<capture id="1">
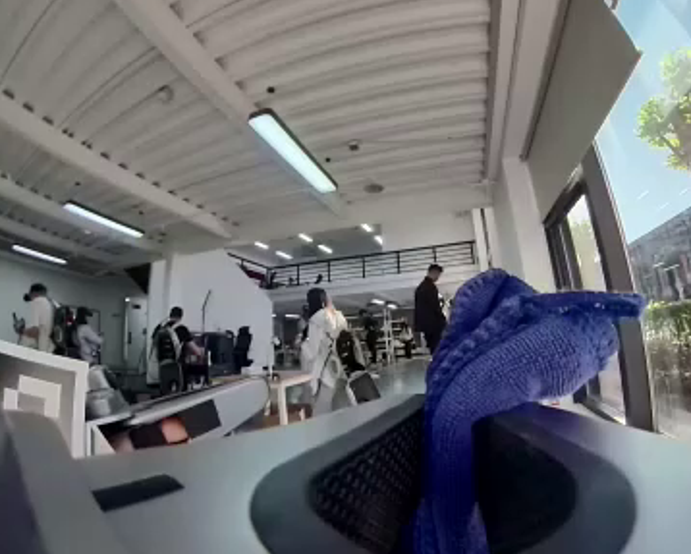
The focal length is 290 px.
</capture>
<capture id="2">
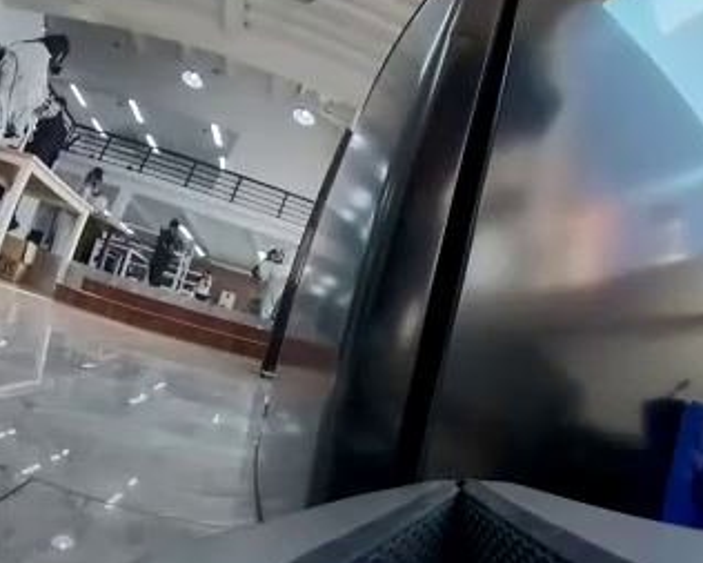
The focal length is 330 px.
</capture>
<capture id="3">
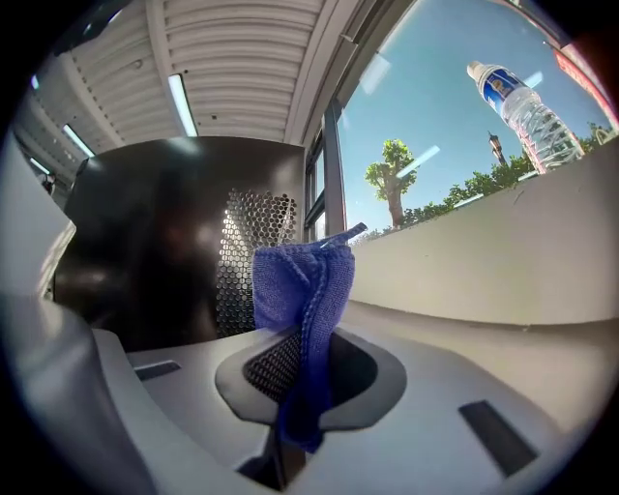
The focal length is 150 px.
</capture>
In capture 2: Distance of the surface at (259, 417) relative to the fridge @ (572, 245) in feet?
Roughly 2.0 feet.

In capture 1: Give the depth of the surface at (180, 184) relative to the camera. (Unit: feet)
About 11.5 feet from the camera.

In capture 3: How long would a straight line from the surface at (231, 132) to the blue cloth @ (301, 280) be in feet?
My estimate is 11.5 feet.

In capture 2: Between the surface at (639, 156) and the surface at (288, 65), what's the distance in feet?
Looks like 13.0 feet.

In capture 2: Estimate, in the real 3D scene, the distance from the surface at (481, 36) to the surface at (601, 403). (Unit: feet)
Around 0.7 feet.

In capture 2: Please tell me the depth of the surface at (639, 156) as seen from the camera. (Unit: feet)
It's roughly 0.6 feet from the lens.

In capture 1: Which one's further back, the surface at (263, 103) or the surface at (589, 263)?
It's the surface at (263, 103).

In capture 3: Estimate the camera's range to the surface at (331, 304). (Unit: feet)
0.3 feet or so.

